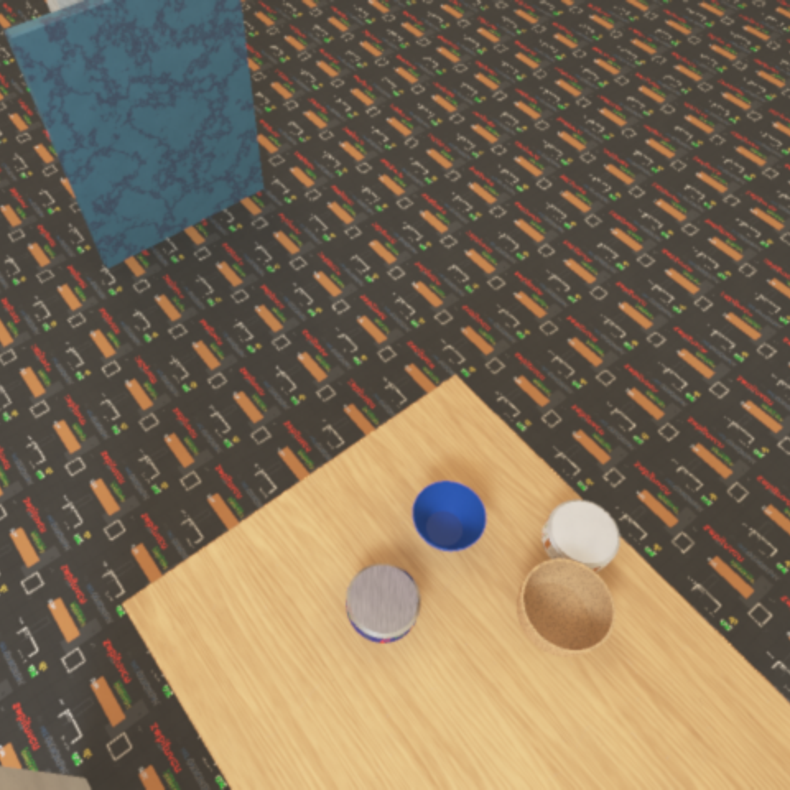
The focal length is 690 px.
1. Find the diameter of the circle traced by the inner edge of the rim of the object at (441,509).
8.5 cm
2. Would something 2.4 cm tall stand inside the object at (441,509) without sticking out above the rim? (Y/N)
Y
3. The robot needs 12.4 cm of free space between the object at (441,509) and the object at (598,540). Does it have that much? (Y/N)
N
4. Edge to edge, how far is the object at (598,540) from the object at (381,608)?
16.9 cm
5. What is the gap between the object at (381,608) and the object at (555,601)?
10.8 cm
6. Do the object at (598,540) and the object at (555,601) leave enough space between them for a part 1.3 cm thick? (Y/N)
N
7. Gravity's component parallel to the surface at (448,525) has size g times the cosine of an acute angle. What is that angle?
90°
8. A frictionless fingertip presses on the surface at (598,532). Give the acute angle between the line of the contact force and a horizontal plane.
90°
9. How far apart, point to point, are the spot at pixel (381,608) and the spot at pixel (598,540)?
27.1 cm
